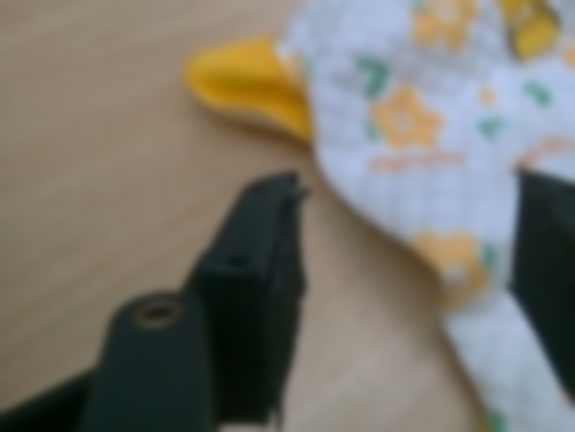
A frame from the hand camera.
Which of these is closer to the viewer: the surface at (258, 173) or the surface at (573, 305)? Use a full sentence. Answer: Of the surface at (573, 305) and the surface at (258, 173), the one nearer the lens is the surface at (573, 305).
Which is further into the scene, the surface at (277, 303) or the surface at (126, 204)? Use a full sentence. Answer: Of the surface at (277, 303) and the surface at (126, 204), the one with the larger depth is the surface at (126, 204).
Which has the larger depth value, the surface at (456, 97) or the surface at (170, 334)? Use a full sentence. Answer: Measured from the camera, the farther of the surface at (456, 97) and the surface at (170, 334) is the surface at (456, 97).
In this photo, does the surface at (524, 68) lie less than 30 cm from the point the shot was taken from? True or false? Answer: true
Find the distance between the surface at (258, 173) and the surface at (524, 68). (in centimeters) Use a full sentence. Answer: The straight-line distance between the surface at (258, 173) and the surface at (524, 68) is 11.5 cm.
